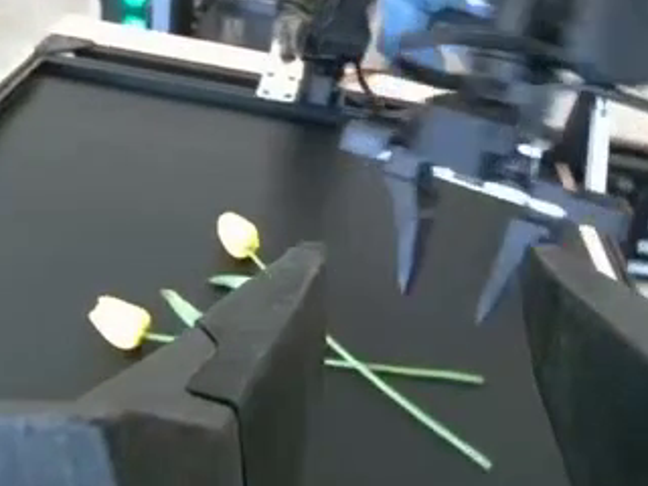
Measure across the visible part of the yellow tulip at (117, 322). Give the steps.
Physical span ≈ 4.5 cm
Edges: (93, 310), (146, 336)
Span in the image = √((146 - 93)² + (336 - 310)²) = 59 px
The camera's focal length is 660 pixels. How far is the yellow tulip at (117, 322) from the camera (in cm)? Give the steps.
Depth = focal length × physical span / span in the image = 660 × 4.5 / 59 = 50.3 cm
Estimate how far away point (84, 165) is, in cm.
70.8
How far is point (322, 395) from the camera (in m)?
0.522
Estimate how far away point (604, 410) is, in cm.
7.7
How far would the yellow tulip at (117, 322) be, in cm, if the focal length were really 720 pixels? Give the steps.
Depth = focal length × physical span / span in the image = 720 × 4.5 / 59 = 54.9 cm
